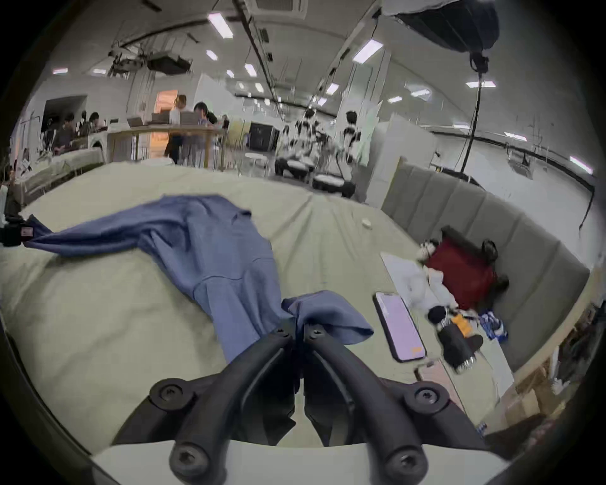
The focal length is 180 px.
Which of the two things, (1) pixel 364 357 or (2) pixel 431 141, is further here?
(2) pixel 431 141

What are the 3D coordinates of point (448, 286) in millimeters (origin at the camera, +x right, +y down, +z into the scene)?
(432, 130, 413)

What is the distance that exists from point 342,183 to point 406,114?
24.624ft

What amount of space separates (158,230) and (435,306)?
623 mm

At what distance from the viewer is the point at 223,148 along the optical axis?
2.005 meters

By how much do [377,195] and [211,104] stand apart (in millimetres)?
7534

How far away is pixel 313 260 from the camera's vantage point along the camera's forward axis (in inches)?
16.10

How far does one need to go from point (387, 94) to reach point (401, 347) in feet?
28.543

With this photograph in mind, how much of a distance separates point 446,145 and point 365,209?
8209 millimetres

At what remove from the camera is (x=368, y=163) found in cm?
308.6

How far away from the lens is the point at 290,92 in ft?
20.772

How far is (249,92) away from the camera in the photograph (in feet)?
19.837

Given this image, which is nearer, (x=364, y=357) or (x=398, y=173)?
(x=364, y=357)

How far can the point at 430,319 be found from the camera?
1.049 ft

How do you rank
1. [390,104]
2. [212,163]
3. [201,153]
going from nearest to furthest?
1. [201,153]
2. [212,163]
3. [390,104]

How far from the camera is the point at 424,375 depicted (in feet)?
0.638

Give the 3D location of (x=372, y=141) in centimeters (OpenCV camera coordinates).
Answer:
(138.4, -201.5, 305.2)

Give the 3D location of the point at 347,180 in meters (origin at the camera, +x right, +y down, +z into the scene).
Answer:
(0.753, -1.051, 2.845)

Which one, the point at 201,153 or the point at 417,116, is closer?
the point at 201,153

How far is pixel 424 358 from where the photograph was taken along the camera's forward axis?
23.0 cm

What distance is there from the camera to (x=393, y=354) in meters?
0.233

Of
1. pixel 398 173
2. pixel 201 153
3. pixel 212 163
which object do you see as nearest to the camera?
pixel 398 173

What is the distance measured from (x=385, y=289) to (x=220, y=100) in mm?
9134
